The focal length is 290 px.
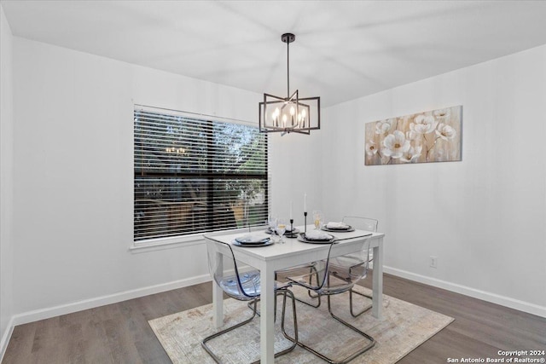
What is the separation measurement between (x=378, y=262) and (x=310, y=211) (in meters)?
2.12

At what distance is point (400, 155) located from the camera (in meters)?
3.79

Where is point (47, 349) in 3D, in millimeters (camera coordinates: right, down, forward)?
(-1677, 1243, 2164)

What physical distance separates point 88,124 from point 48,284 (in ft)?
4.99

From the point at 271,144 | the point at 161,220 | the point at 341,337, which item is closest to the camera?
the point at 341,337

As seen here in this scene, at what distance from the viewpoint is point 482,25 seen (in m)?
2.33

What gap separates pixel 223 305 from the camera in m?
2.93

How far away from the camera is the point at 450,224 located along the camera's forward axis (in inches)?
131

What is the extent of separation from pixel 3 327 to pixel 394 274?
3.99 m

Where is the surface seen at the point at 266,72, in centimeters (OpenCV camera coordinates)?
(-7, -126, 335)

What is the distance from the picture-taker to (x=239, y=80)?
361 centimetres

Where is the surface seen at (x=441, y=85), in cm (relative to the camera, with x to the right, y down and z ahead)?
(196, -112, 339)

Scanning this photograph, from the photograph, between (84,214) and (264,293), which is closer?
(264,293)

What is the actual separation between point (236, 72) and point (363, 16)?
5.24 feet

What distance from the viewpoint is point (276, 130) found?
7.75 feet

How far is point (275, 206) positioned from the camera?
4273 millimetres

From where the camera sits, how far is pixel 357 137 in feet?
14.2

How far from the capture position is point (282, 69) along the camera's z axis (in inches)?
128

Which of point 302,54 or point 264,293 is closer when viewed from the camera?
point 264,293

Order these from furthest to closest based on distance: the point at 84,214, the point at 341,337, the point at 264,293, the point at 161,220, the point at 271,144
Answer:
1. the point at 271,144
2. the point at 161,220
3. the point at 84,214
4. the point at 341,337
5. the point at 264,293

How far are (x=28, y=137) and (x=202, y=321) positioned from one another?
2.23 meters

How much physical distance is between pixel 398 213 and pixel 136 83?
3.52 meters

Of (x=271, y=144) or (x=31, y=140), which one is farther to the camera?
(x=271, y=144)
